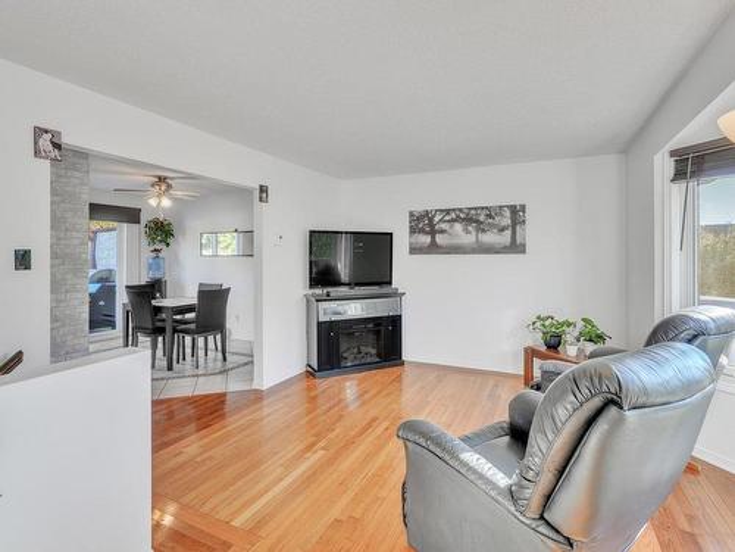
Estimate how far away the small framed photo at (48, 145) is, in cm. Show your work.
Edge pixels: (47, 128), (47, 160)
Physical size: about 18.2 cm
Size in the image = 160 - 128 = 32 px
Focal length: about 390 px
Distance from the camera = focal length * physical size / size in the image = 390 * 18.2 / 32 = 221.8 cm
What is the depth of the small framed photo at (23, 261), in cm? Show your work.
Edge pixels: (22, 248), (22, 270)
Physical size: about 12.2 cm
Size in the image = 270 - 248 = 22 px
Distance from the camera = focal length * physical size / size in the image = 390 * 12.2 / 22 = 216.3 cm
